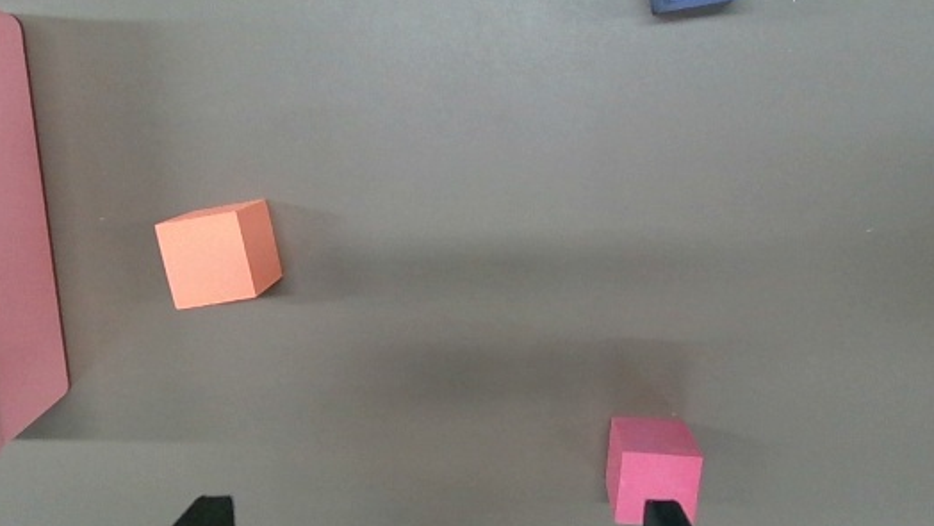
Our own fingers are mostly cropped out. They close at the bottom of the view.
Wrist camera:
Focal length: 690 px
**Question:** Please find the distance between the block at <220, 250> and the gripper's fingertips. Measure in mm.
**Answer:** 365 millimeters

